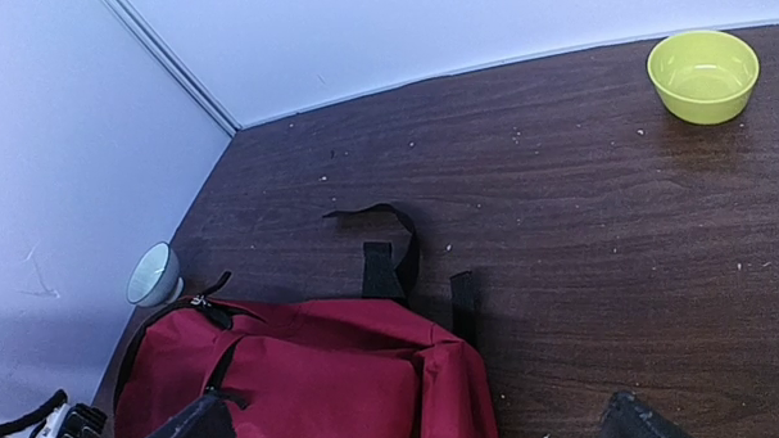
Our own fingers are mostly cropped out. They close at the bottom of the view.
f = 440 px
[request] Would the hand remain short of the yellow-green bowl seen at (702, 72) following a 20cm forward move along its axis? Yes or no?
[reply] yes
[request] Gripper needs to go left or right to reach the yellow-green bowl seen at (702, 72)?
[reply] right
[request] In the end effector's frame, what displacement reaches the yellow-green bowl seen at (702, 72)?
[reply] 30.3cm to the right, then 5.3cm up, then 32.6cm forward
